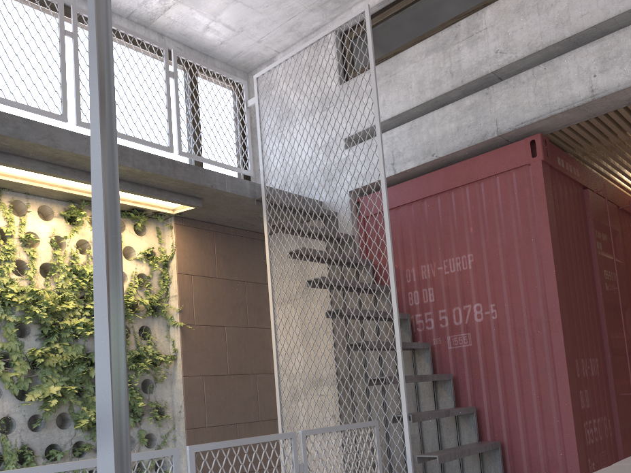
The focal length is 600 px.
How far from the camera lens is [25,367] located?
15.0ft

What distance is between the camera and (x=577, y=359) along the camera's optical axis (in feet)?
15.9

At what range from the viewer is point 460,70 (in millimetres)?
5549

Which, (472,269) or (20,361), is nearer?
(20,361)

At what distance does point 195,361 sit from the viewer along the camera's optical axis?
569 centimetres

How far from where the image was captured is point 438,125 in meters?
5.61

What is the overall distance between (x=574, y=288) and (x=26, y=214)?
4.65m

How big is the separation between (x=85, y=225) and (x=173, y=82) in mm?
1480

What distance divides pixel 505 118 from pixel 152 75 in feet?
11.7

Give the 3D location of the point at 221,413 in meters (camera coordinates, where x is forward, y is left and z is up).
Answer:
(5.76, 0.94, -1.76)

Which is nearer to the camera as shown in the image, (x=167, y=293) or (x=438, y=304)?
(x=438, y=304)

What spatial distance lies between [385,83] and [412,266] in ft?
5.92

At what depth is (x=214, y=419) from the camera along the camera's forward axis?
18.6 feet

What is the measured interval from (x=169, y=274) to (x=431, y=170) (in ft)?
8.90

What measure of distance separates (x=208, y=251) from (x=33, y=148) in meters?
2.20

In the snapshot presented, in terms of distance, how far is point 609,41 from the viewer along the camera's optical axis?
472 centimetres

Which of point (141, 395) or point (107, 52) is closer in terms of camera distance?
point (107, 52)

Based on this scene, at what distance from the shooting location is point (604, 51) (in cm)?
473

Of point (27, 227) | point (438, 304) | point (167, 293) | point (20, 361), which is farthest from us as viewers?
point (167, 293)

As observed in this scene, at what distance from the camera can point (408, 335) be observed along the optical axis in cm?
547

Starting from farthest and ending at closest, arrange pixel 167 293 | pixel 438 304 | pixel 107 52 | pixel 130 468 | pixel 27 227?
pixel 167 293 → pixel 438 304 → pixel 27 227 → pixel 107 52 → pixel 130 468

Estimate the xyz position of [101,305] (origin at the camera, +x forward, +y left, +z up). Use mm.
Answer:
(1714, 624, -200)

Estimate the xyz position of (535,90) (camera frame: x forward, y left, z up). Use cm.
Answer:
(504, -175, 114)
